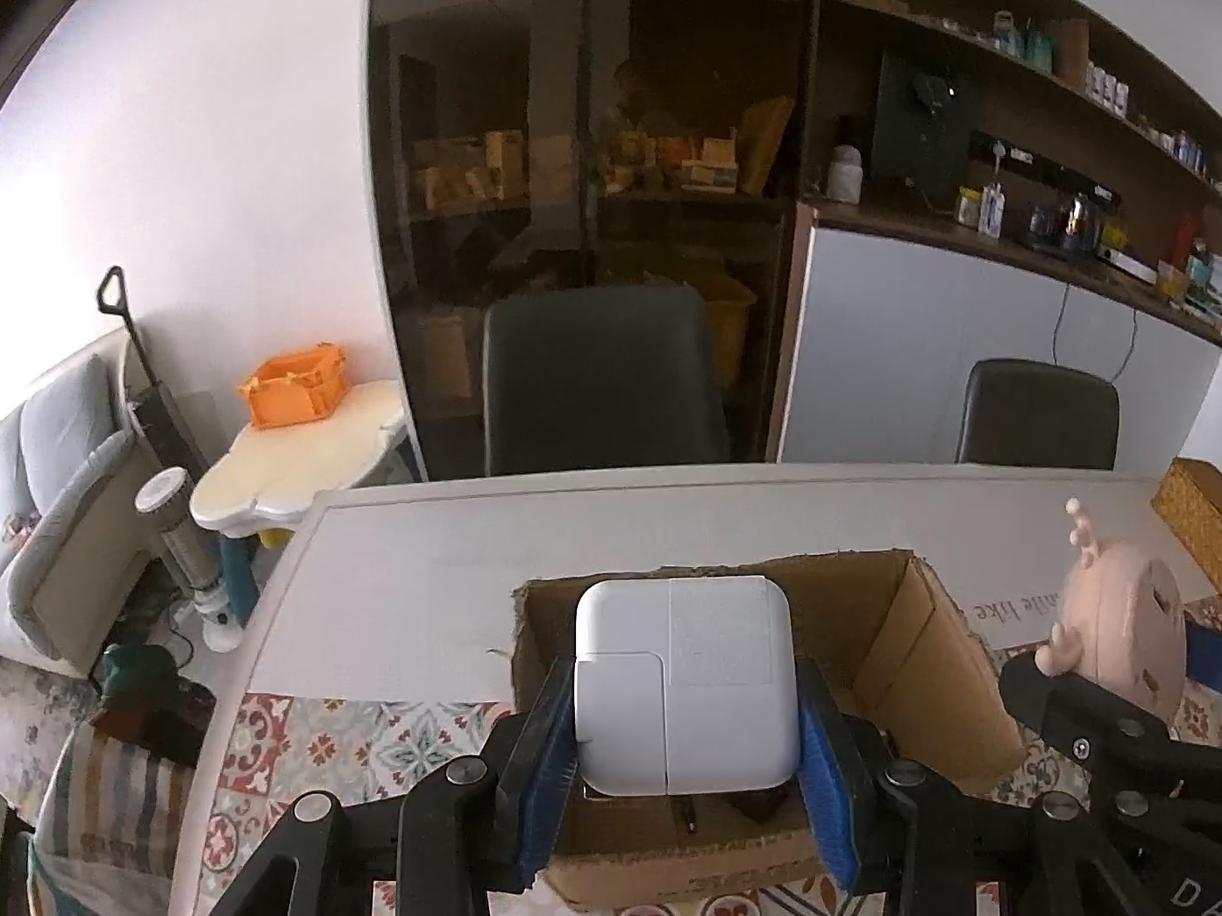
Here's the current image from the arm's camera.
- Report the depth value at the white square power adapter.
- 98 mm
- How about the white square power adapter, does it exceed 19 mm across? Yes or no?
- yes
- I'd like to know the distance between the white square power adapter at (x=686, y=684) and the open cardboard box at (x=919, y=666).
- 260 mm
